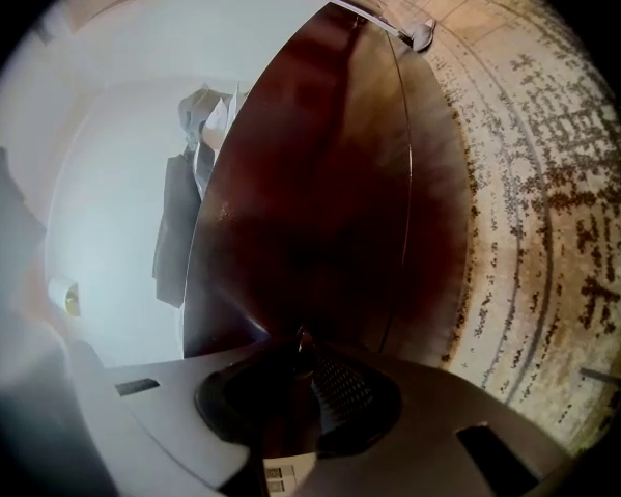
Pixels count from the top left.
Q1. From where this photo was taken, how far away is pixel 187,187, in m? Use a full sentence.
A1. Measured from the camera, pixel 187,187 is 0.364 metres away.

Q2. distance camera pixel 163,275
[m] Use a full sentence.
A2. In this image, the depth of pixel 163,275 is roughly 0.307 metres.

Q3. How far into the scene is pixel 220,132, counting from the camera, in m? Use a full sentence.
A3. The camera is separated from pixel 220,132 by 0.293 metres.

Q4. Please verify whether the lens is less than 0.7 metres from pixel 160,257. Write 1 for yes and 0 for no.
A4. 1

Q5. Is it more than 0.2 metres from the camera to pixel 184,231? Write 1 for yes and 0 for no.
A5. 1

